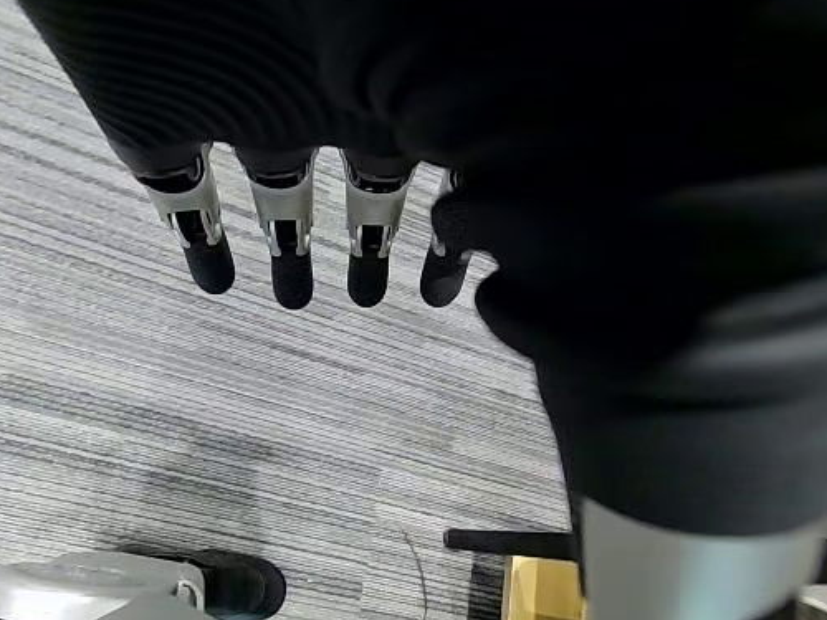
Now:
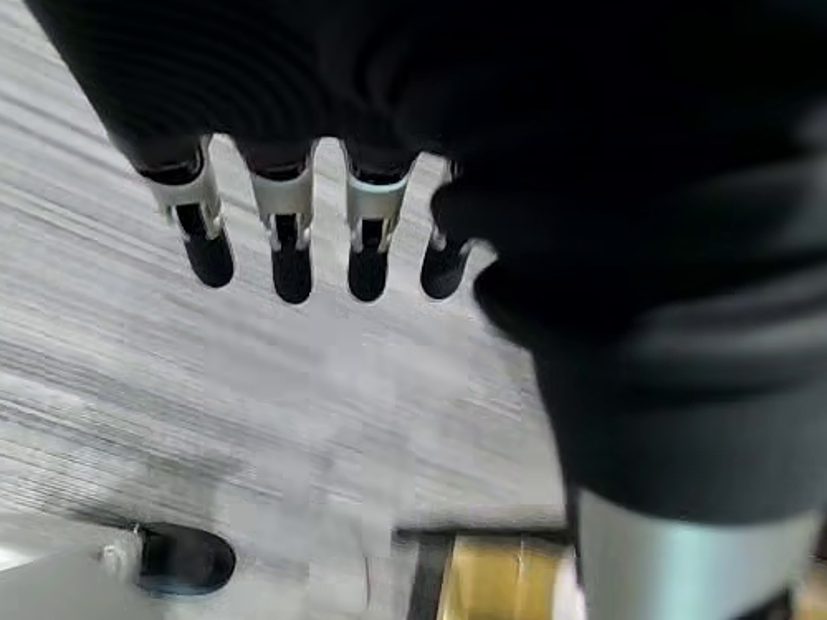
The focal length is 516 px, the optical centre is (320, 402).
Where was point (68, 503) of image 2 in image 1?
[119, 539]
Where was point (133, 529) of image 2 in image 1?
[187, 561]
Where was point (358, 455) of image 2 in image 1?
[401, 463]
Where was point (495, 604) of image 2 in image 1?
[559, 607]
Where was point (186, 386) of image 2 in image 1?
[224, 409]
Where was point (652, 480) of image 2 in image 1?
on the gripper
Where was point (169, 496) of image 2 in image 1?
[216, 522]
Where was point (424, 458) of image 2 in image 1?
[468, 460]
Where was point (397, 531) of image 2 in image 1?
[448, 537]
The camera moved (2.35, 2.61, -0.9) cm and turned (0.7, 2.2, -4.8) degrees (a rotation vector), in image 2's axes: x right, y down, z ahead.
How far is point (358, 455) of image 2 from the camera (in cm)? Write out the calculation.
Match in image 1: (401, 463)
Lens distortion: small
Corrected for the turn = (401, 463) rotated by (-0.7, -2.2, 4.8) degrees = (375, 475)
Parallax in y = 475 − 455 = 20 px
Pixels from centre = 475 − 402 = 73 px
Depth = (focal length × move down − pixels from centre × move ahead) / parallax = (516 × 2.61 − 73 × (-0.9)) / 20 = (1346.76 − (-65.7)) / 20 = 1412.46 / 20 = 70.6 cm
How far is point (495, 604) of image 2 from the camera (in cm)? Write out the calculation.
Match in image 1: (559, 607)
Lens distortion: small
Corrected for the turn = (559, 607) rotated by (-0.7, -2.2, 4.8) degrees = (519, 629)
Parallax in y = 629 − 604 = 25 px
Pixels from centre = 629 − 402 = 227 px
Depth = (focal length × move down − pixels from centre × move ahead) / parallax = (516 × 2.61 − 227 × (-0.9)) / 25 = (1346.76 − (-204.3)) / 25 = 1551.06 / 25 = 62.0 cm
